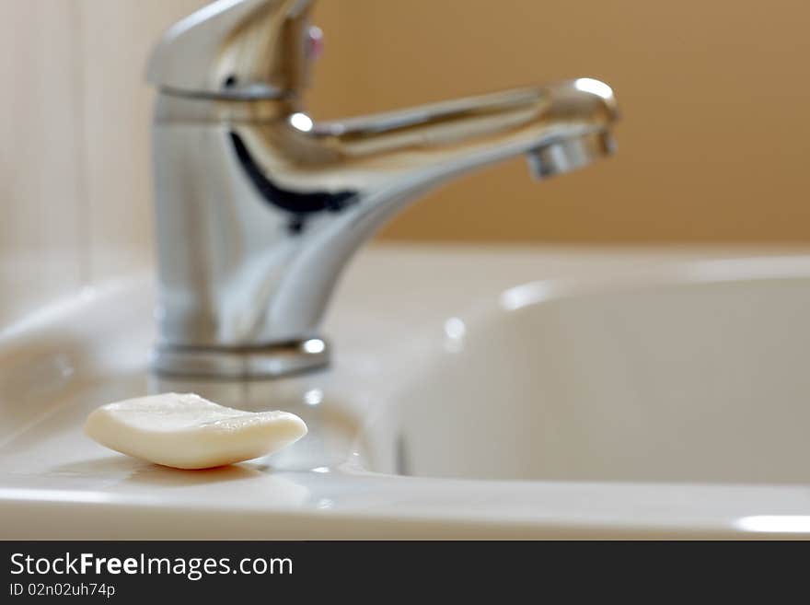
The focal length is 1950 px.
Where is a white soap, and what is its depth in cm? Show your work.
Location: (191, 430)
Opposite edges: (85, 426), (306, 434)
Span in pixels = √((306 − 85)² + (434 − 426)²) = 221 px
Physical span ≈ 5.1 cm
Distance from the camera = focal length × physical span / span in pixels = 1950 × 5.1 / 221 = 45.0 cm
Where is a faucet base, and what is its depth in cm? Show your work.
Location: (242, 360)
Opposite edges: (152, 364), (329, 356)
Span in pixels = √((329 − 152)² + (364 − 356)²) = 177 px
Physical span ≈ 5.2 cm
Distance from the camera = focal length × physical span / span in pixels = 1950 × 5.2 / 177 = 57.3 cm
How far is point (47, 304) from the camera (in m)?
0.600
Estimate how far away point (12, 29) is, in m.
0.566
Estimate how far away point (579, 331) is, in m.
0.712
